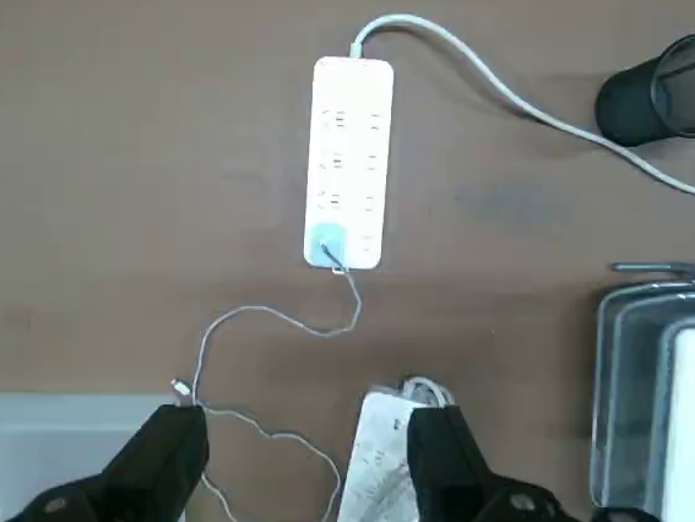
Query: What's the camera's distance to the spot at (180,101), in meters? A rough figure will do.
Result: 0.49
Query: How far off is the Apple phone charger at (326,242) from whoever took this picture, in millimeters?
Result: 497
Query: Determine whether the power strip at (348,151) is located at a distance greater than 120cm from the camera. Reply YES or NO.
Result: NO
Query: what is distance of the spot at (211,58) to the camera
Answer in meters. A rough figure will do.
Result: 0.49
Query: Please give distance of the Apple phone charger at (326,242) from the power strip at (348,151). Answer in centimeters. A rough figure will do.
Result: 10
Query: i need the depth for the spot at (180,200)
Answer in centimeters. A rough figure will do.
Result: 51
